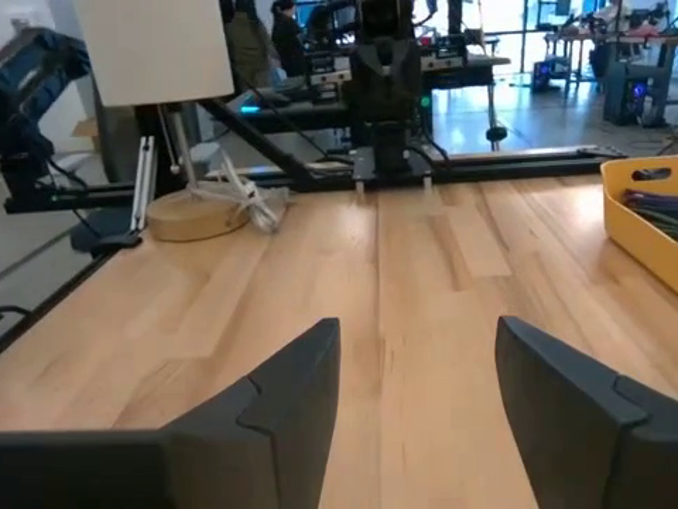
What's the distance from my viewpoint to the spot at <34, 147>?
around 77.4 cm
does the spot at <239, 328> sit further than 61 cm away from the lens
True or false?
false
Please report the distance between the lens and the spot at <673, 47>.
around 403.6 cm
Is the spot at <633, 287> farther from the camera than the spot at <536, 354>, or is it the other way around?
the spot at <633, 287>
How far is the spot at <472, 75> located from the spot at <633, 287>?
around 29.4 cm
